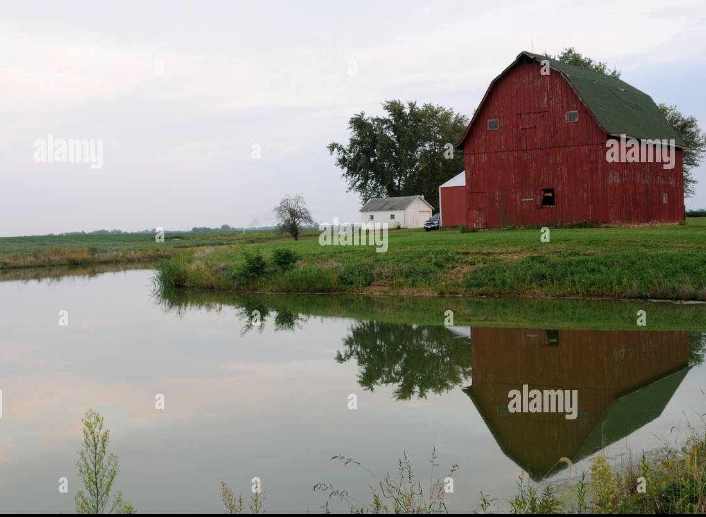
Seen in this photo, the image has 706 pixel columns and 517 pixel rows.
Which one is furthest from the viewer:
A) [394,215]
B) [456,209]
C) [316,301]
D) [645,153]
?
[394,215]

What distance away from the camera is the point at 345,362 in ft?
49.5

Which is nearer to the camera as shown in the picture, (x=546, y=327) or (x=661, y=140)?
(x=546, y=327)

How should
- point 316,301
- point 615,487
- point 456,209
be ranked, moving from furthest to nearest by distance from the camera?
point 456,209
point 316,301
point 615,487

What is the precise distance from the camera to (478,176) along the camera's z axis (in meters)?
38.9

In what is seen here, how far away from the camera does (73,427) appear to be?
1073 centimetres

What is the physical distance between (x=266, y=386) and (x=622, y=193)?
2707 cm

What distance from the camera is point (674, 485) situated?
643 centimetres

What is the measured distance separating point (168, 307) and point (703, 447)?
21867 mm

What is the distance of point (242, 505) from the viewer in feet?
22.6

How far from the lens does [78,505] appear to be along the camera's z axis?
6.80 meters

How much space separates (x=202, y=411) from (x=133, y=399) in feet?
5.61

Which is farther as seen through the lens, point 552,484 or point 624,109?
point 624,109

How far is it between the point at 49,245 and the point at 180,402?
70278mm

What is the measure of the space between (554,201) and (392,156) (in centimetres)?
4080

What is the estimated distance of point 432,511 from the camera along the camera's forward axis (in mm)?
6666

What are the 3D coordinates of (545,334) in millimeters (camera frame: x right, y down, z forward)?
(4543, 1809, 16230)

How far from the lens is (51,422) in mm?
11038

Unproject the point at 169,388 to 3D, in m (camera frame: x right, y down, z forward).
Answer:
(-3.48, 2.47, 12.98)

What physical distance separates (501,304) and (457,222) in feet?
97.9

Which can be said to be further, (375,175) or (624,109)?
(375,175)

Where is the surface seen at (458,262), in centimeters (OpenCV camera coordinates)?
(412, 15, 2689)

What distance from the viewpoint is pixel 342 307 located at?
23984mm
